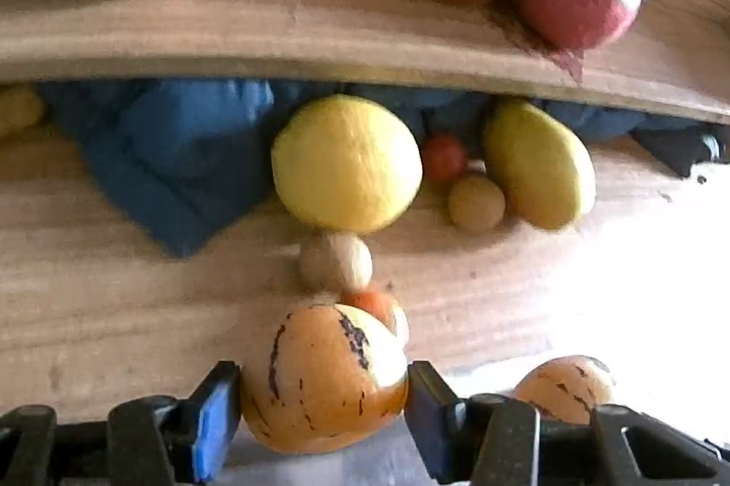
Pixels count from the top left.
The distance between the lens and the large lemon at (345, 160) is twenty-two centimetres.
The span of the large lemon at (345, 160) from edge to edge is six centimetres.
